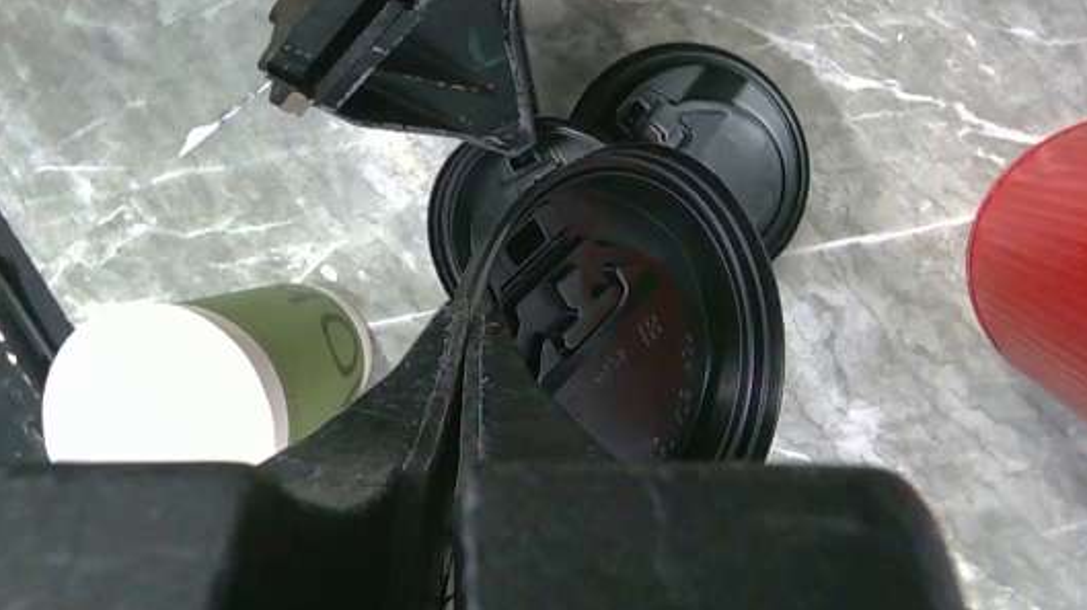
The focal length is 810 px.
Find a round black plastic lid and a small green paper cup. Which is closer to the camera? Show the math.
Round black plastic lid: pixel (629, 270), depth ~ 19.1 cm
Small green paper cup: pixel (231, 376), depth ~ 25.3 cm
Comparison: 19.1 < 25.3
Answer: round black plastic lid
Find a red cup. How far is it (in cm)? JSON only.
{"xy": [1057, 229], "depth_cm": 23.8}
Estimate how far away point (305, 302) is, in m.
0.321
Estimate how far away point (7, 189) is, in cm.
39.7
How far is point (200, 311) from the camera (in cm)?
26.3
